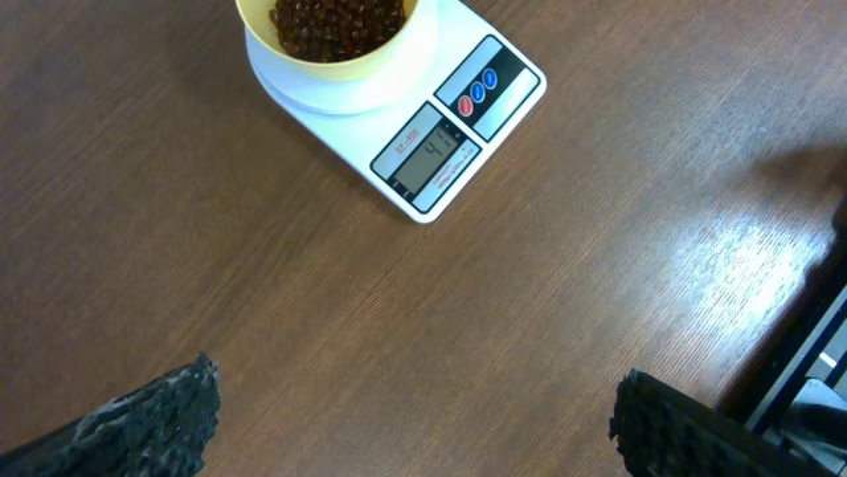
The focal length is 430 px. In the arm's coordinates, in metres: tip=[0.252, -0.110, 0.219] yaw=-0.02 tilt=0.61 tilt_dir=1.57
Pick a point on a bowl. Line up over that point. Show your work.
Bowl: at (351, 70)
Where the gripper would land: (427, 331)
Gap right in the picture ≈ -0.049 m
Gap up in the picture ≈ 0.167 m
Picture right, in the arm's axes = (cos(yaw), sin(yaw)) = (cos(-0.02), sin(-0.02)) = (1.000, -0.020)
Picture up, in the arm's axes = (-sin(yaw), cos(yaw)) = (0.020, 1.000)
Move = gap right · picture right + gap up · picture up = -0.049 · (1.000, -0.020) + 0.167 · (0.020, 1.000) = (-0.046, 0.168) m
Goal = tip + move = (0.252, -0.110) + (-0.046, 0.168) = (0.206, 0.058) m
Distance to move = √((-0.046)² + 0.168²) = 0.174 m
Lined up to begin with (within 0.02 m)? 0.174 ≥ 0.02, so no
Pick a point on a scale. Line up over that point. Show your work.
Scale: at (416, 123)
Where the gripper would land: (427, 331)
Gap right in the picture ≈ -0.009 m
Gap up in the picture ≈ 0.152 m
Picture right, in the arm's axes = (cos(yaw), sin(yaw)) = (cos(-0.02), sin(-0.02)) = (1.000, -0.020)
Picture up, in the arm's axes = (-sin(yaw), cos(yaw)) = (0.020, 1.000)
Move = gap right · picture right + gap up · picture up = -0.009 · (1.000, -0.020) + 0.152 · (0.020, 1.000) = (-0.006, 0.152) m
Goal = tip + move = (0.252, -0.110) + (-0.006, 0.152) = (0.246, 0.042) m
Distance to move = √((-0.006)² + 0.152²) = 0.152 m
Lined up to begin with (within 0.02 m)? 0.152 ≥ 0.02, so no
